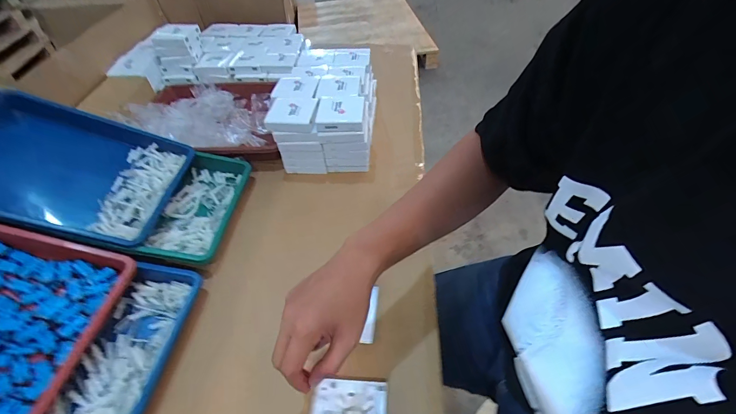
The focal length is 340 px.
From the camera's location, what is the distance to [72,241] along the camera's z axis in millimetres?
478

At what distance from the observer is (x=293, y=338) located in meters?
0.326

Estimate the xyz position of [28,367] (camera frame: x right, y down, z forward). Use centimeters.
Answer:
(-40.9, 19.3, 40.5)

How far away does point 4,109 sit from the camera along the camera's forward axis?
1.921ft

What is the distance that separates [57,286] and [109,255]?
0.226 feet

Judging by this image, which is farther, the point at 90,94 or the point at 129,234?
the point at 90,94

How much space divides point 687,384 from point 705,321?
44mm

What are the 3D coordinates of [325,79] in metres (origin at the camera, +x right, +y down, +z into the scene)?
(-0.092, -0.277, 0.729)

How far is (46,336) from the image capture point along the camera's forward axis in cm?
42.2

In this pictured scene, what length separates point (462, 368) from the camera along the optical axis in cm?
48.6

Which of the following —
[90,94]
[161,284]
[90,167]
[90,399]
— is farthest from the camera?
[90,94]

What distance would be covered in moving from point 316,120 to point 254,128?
238mm

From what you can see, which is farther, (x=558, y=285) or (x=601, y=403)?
(x=558, y=285)

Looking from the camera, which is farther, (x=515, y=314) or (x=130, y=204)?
(x=130, y=204)

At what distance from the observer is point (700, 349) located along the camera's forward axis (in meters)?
0.220

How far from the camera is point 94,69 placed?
769mm

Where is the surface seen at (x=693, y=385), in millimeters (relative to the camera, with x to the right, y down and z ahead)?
(195, 107, 201)

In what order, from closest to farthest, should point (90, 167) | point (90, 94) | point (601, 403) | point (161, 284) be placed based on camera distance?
point (601, 403), point (161, 284), point (90, 167), point (90, 94)

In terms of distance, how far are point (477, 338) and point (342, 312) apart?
0.244 metres

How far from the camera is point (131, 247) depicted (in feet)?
1.662

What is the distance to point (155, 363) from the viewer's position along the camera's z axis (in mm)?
439

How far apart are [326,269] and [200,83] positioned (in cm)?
71.5

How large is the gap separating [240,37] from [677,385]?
3.658ft
